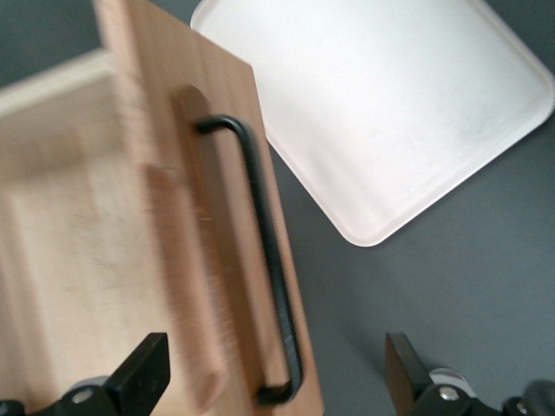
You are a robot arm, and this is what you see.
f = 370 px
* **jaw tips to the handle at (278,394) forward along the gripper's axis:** 44 mm
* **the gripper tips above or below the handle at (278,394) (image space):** Above
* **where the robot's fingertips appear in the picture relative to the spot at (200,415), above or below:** Above
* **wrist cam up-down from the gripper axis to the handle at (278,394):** Down by 55 mm
